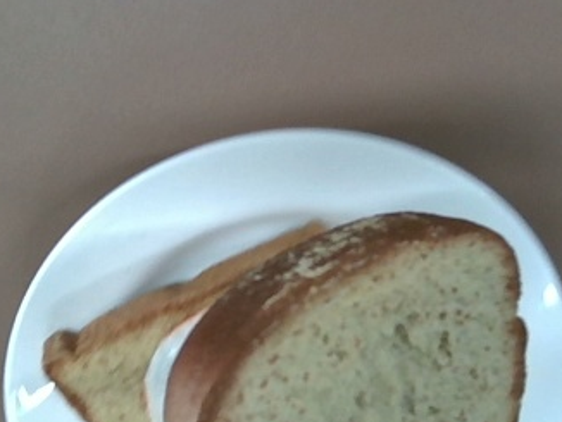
How far does the plate at column 93, row 298 lie from the point of view of this shot? Reply in plain English. 24.0 centimeters, roughly.
Give me the range from the camera to point column 469, row 90. Reply in plain English. That's 26.0 centimeters.
nearer the camera? point column 345, row 415 or point column 145, row 229
Reply in plain English. It's point column 345, row 415.
From point column 512, row 355, how far is the plate at column 93, row 298? Reply in plain English. My estimate is 14.7 centimeters.
Distance of point column 497, row 95 from the lens? Reply in plain English. Estimated at 26.1 centimeters.
